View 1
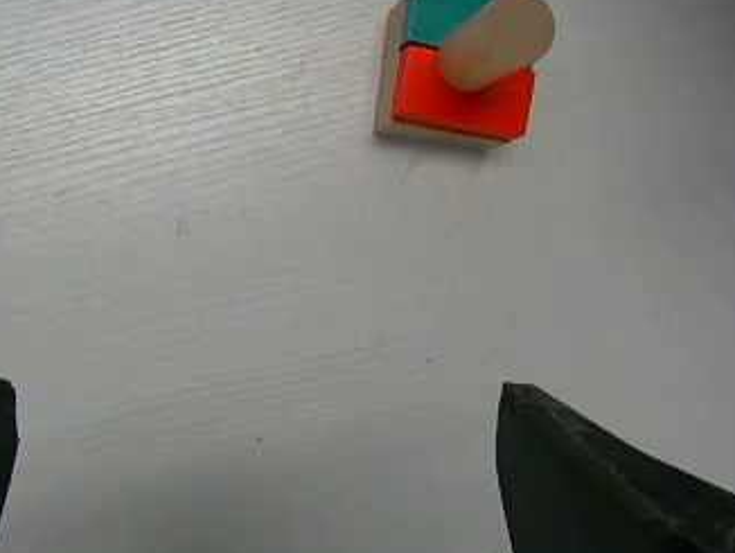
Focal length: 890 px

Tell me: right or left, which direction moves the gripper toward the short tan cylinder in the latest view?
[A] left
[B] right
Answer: B
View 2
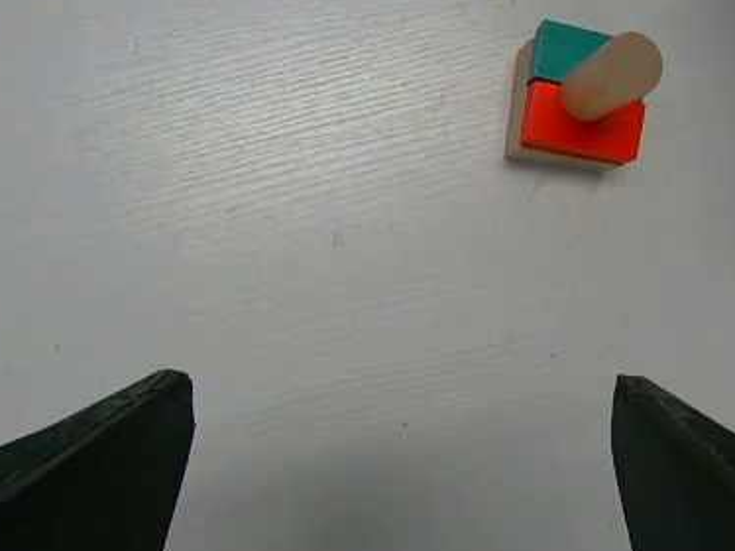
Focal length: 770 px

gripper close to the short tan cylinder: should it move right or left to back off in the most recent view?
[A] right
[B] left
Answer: B
